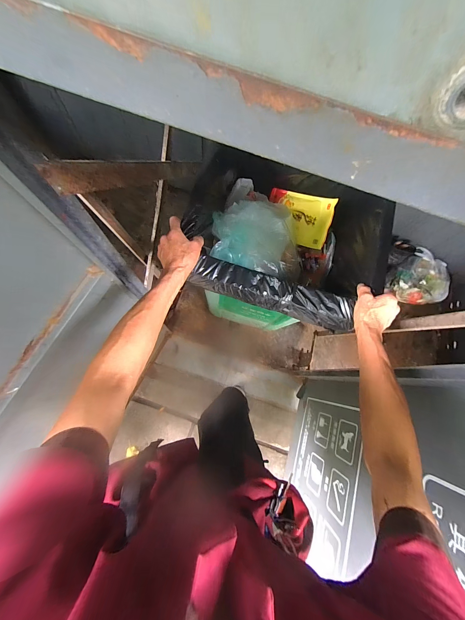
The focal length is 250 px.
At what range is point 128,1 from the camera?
0.090 metres

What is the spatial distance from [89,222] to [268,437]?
111.4cm

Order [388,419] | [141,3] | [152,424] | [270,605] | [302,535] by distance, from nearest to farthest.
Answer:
1. [141,3]
2. [270,605]
3. [388,419]
4. [302,535]
5. [152,424]

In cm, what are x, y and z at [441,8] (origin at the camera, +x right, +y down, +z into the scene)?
(5.9, -8.5, 7.1)

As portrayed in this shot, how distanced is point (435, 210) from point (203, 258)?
435 mm

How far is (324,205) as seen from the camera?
29.71 inches

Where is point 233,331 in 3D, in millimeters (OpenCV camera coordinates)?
(2, 105, 1203)

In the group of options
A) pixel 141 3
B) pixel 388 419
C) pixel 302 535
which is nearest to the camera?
pixel 141 3

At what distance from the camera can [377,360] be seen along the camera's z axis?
0.429 metres

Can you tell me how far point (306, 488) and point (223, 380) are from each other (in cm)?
52.2

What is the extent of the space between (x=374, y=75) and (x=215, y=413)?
2.618ft

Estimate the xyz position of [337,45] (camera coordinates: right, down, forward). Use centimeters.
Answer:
(3.5, -8.9, 8.4)

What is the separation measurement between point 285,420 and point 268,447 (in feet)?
0.587

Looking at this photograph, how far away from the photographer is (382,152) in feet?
0.354

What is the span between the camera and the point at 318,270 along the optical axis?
807 mm

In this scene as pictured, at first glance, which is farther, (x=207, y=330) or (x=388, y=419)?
(x=207, y=330)

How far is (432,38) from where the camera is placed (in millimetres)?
76

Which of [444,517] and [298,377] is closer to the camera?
[444,517]

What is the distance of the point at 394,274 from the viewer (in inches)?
48.89

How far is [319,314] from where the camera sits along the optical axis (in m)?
0.519

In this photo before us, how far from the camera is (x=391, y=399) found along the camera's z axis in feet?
1.262

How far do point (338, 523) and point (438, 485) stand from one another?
0.330m

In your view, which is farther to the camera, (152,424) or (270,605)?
(152,424)
